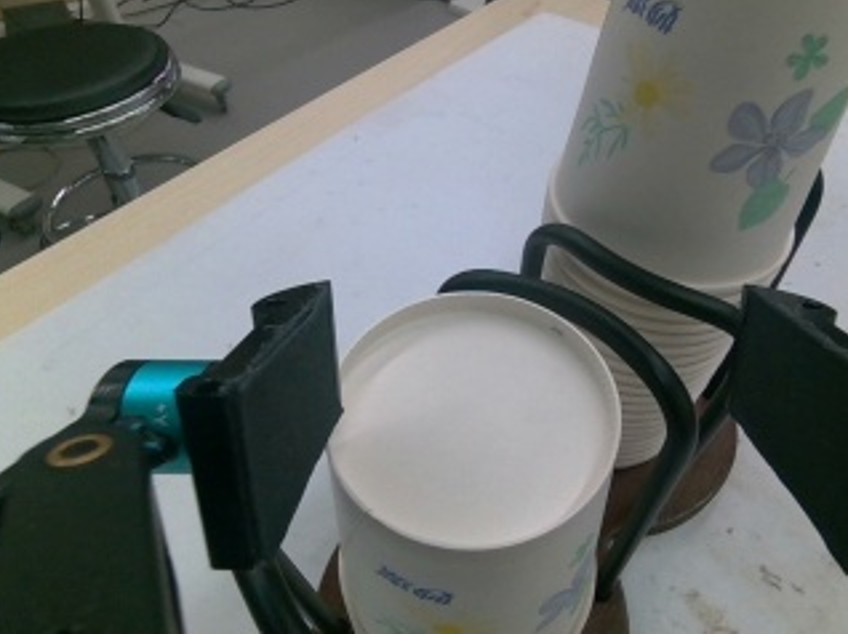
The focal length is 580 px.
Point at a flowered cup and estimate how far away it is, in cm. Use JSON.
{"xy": [724, 73], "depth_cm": 11.3}
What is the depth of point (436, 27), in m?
1.939
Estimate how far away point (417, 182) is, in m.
0.369
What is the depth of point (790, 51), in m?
0.109
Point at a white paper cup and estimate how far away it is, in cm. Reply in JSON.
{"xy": [476, 440], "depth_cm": 10.9}
